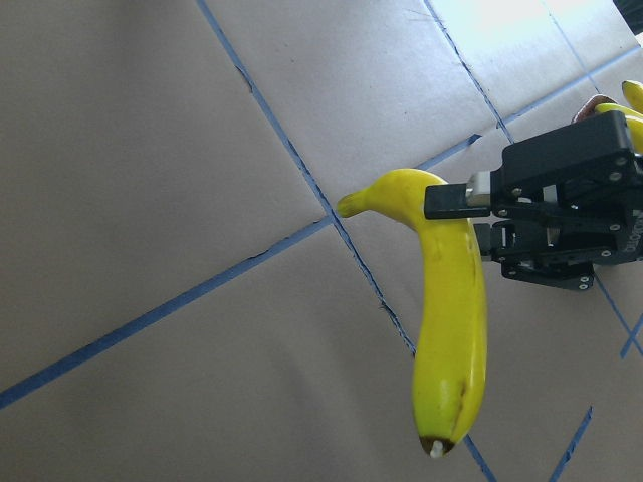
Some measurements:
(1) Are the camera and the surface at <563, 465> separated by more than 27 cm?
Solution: yes
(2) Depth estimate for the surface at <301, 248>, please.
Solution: About 47.3 cm from the camera.
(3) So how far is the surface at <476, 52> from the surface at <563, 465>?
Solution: I get 62.3 cm.
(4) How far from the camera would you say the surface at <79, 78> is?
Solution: 41.3 cm or so.
